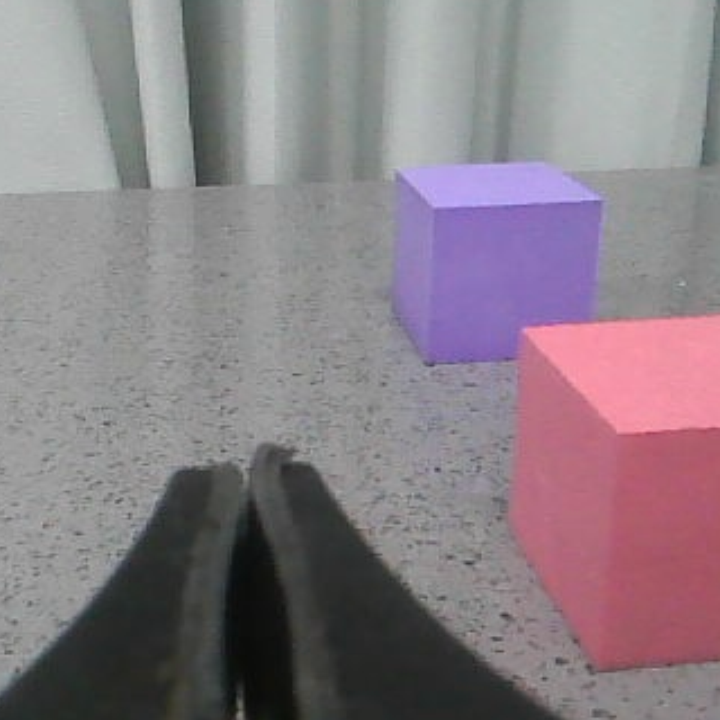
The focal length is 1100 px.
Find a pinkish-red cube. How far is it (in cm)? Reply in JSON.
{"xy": [700, 466], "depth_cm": 23.1}
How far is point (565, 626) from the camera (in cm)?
26.0
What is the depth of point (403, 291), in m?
0.436
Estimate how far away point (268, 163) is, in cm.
66.8
